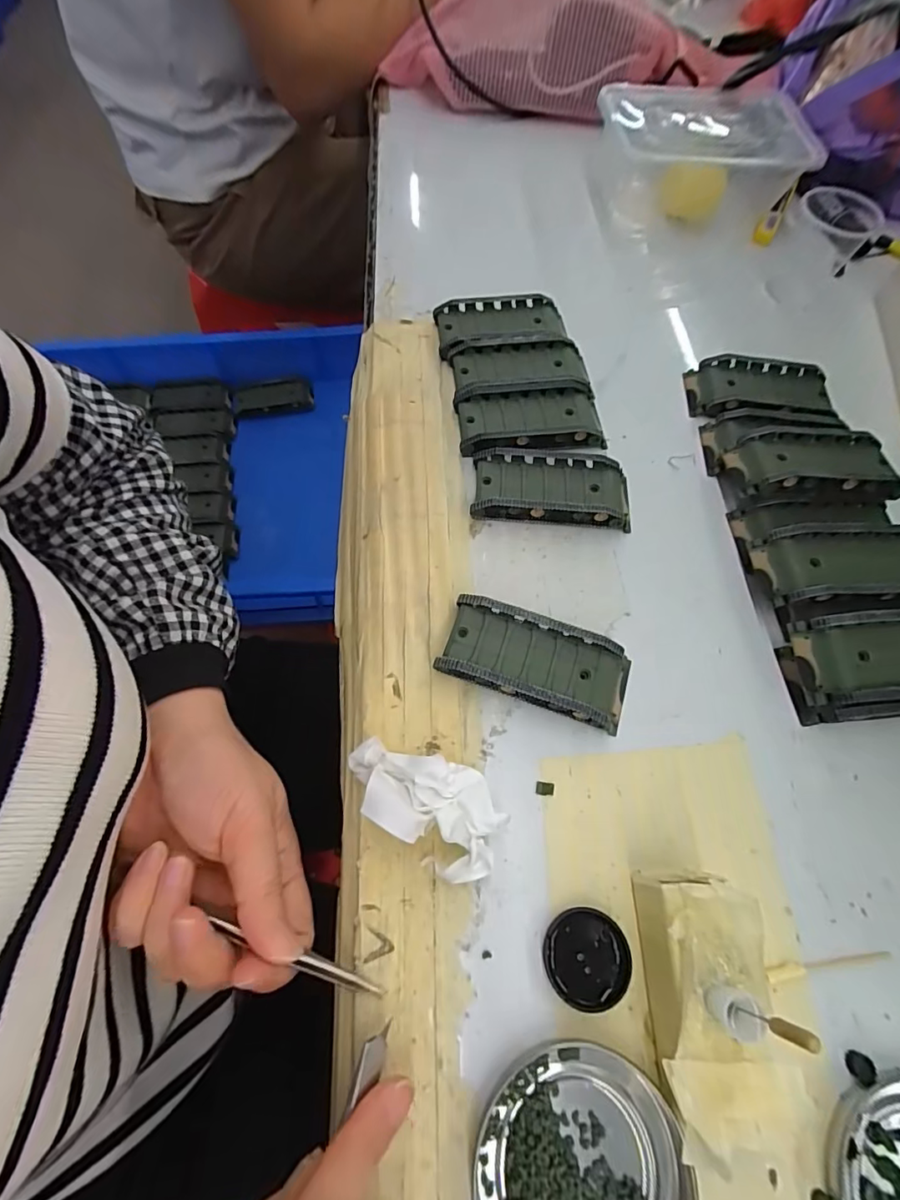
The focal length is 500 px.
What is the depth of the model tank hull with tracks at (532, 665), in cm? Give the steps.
Edges: (451, 629), (625, 692)
Real span ≈ 9.6 cm
Span in pixels = sqrt((625 - 451)^2 + (692 - 629)^2) = 185 px
Depth = focal length * real span / span in pixels = 500 * 9.6 / 185 = 25.9 cm
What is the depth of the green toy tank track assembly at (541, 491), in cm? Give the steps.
Edges: (475, 481), (628, 494)
Real span ≈ 9.4 cm
Span in pixels = sqrt((628 - 475)^2 + (494 - 481)^2) = 154 px
Depth = focal length * real span / span in pixels = 500 * 9.4 / 154 = 30.5 cm
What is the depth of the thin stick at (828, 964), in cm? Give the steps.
Edges: (768, 980), (887, 951)
Real span ≈ 5.3 cm
Span in pixels = sqrt((887 - 768)^2 + (980 - 951)^2) = 122 px
Depth = focal length * real span / span in pixels = 500 * 5.3 / 122 = 21.7 cm
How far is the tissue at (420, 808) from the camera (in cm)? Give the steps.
Edges: (349, 755), (492, 869)
Real span ≈ 8.1 cm
Span in pixels = sqrt((492 - 349)^2 + (869 - 755)^2) = 183 px
Depth = focal length * real span / span in pixels = 500 * 8.1 / 183 = 22.1 cm
